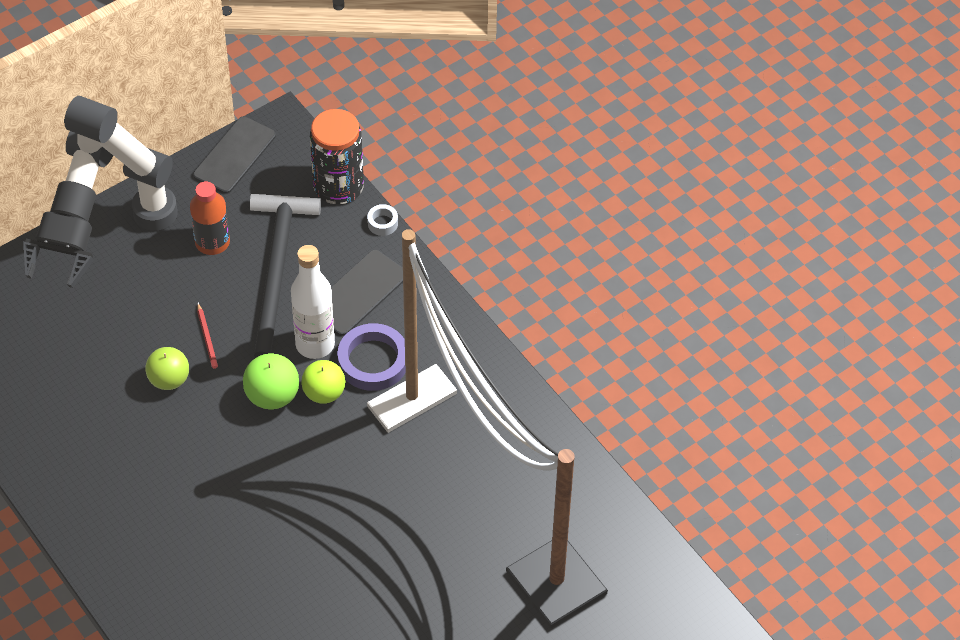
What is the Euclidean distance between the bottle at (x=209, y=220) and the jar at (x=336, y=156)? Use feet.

About 0.7 feet.

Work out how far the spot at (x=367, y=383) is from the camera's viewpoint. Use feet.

It's about 12.0 feet away.

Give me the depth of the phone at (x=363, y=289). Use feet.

Approximately 12.4 feet.

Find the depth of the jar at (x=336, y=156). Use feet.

That's 12.4 feet.

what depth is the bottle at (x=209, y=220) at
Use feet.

I'd estimate 12.3 feet.

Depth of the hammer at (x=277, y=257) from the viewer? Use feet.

Around 12.4 feet.

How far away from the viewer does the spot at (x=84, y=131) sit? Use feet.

The camera is 11.4 feet from the spot at (x=84, y=131).

